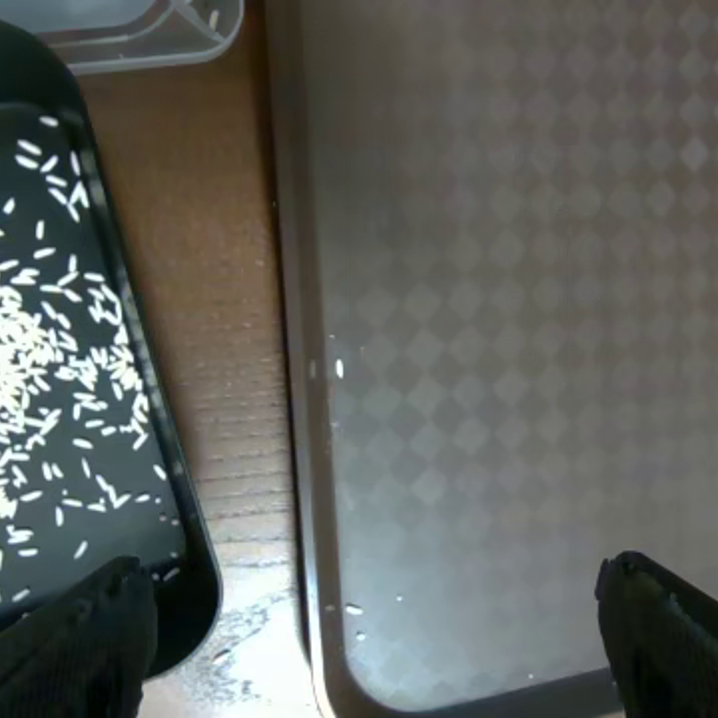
fingertips to the black tray at (613, 186) under 0.1 meters? (Y/N)
N
